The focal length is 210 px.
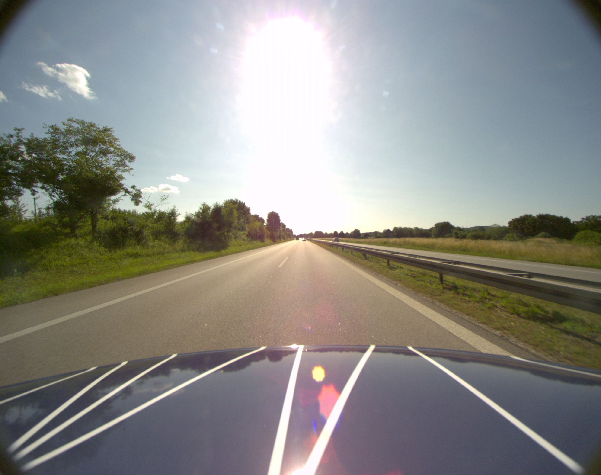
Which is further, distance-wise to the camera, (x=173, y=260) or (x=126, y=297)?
(x=173, y=260)

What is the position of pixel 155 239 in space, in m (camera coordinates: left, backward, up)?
(12.77, -18.37, 0.08)

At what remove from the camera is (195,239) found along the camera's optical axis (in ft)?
81.6

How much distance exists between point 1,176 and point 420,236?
173 feet

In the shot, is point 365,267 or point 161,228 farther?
point 161,228

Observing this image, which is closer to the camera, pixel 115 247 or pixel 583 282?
pixel 583 282

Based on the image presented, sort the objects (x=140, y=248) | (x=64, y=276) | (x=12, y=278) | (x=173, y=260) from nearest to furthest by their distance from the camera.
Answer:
(x=12, y=278)
(x=64, y=276)
(x=140, y=248)
(x=173, y=260)

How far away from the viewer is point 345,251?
70.7 ft

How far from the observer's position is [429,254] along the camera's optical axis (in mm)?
20388

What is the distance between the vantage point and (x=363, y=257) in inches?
596

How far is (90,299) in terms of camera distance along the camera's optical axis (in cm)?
637

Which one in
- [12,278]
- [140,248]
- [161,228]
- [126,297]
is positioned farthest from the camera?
[161,228]

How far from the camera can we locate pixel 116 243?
14.4 m

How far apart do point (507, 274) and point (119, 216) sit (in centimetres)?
2623

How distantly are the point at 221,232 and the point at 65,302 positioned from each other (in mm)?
28881

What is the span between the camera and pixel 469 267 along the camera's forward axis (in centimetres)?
1123

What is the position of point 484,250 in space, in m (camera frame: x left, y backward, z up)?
(-20.61, -23.78, -1.18)

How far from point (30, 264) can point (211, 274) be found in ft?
24.6

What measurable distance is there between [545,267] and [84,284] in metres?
22.6

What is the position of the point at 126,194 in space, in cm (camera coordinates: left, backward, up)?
(989, -1193, 258)

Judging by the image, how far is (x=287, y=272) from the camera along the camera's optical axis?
10209 mm

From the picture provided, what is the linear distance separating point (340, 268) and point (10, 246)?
14858 mm

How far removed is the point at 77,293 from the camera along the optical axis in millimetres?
7285
